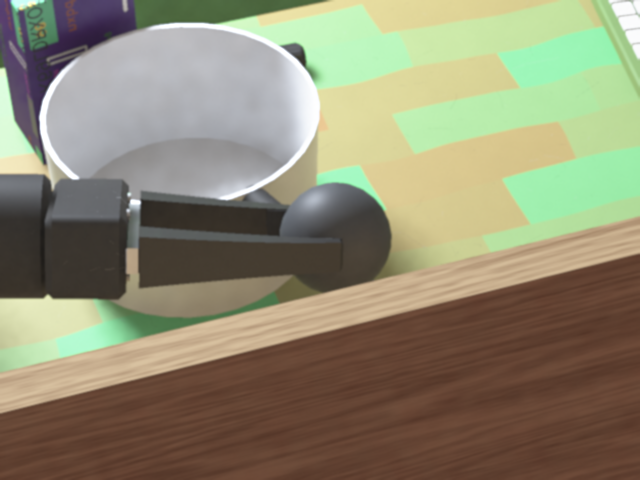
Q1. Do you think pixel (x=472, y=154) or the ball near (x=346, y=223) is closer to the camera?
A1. It's the ball near (x=346, y=223).

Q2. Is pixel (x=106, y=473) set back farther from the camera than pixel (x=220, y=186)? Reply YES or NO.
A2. NO.

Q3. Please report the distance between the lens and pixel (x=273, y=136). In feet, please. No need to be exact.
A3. It's roughly 4 feet from the lens.

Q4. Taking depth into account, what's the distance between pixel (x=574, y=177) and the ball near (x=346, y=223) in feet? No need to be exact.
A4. Around 2 feet.

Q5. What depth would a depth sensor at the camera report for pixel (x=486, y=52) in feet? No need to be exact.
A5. That's 5 feet.

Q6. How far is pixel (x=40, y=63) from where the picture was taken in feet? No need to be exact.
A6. I'd estimate 4 feet.

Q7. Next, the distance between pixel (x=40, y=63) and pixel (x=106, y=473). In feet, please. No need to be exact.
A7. That's roughly 2 feet.

